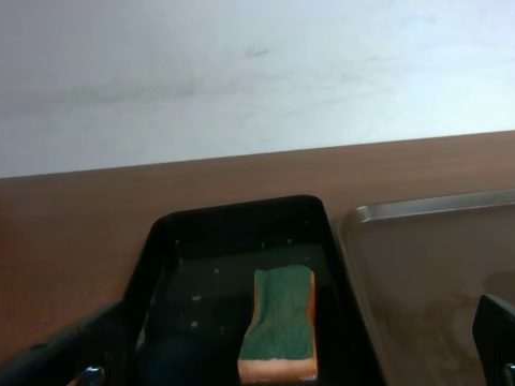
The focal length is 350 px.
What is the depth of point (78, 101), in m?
0.57
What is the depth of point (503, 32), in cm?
54.7
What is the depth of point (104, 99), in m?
0.57
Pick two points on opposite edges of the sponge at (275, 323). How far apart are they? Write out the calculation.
Actual size ≈ 4.7 cm
Opposite edges: (251, 324), (313, 322)
Apparent size = √((313 − 251)² + (324 − 322)²) = 62 px
